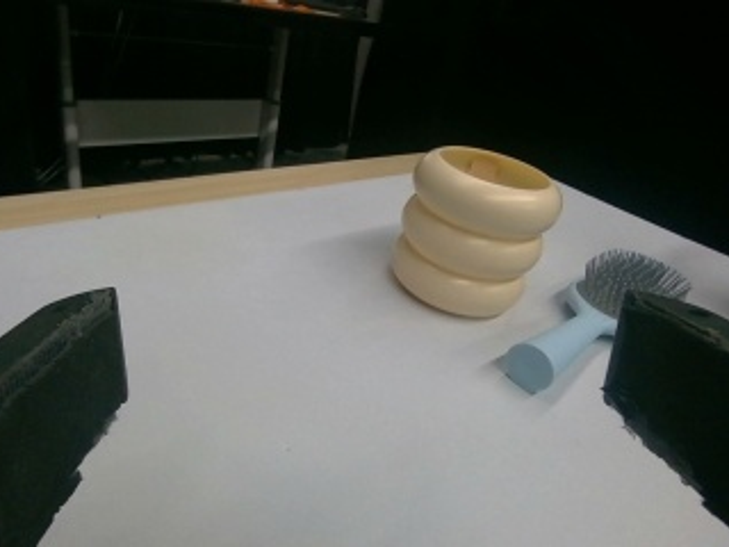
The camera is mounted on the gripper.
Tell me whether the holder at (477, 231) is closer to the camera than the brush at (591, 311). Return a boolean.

true

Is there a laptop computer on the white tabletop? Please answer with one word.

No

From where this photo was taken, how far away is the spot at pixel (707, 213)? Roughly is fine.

1250 mm

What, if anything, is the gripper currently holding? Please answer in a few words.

Nothing

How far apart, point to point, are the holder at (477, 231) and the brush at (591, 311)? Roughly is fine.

120 mm

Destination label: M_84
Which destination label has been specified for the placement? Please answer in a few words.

M_84

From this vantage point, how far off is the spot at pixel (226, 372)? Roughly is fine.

266 mm

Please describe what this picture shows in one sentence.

A cream ribbed container and a light blue hairbrush rest on a white tabletop, with the dark jaws of an open gripper visible at the left and right edges.

